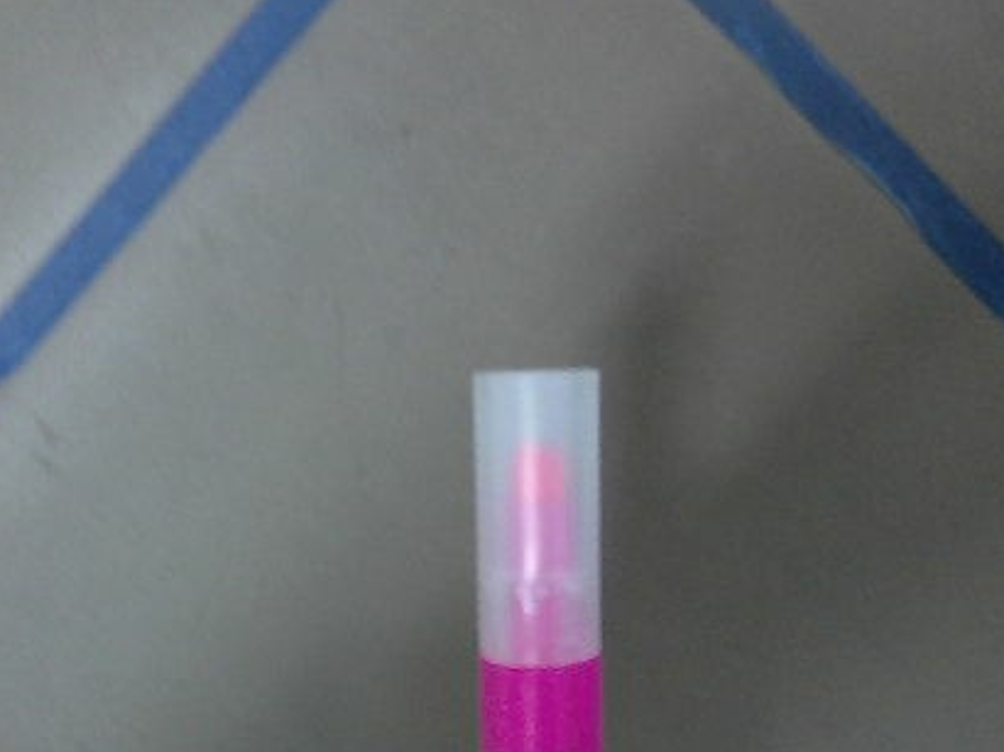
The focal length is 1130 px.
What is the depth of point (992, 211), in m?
0.214
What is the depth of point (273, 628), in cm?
24.6
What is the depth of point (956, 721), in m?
0.245
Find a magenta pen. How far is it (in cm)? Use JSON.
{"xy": [535, 417], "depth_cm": 14.8}
